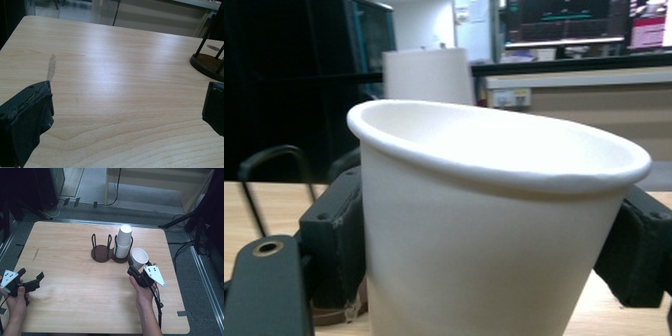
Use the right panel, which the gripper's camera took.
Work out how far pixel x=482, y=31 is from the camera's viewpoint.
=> 4.35m
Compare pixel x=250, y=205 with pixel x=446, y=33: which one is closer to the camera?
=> pixel x=250, y=205
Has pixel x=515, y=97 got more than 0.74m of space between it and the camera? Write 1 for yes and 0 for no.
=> 1
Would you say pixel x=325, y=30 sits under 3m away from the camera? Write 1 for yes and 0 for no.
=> 1
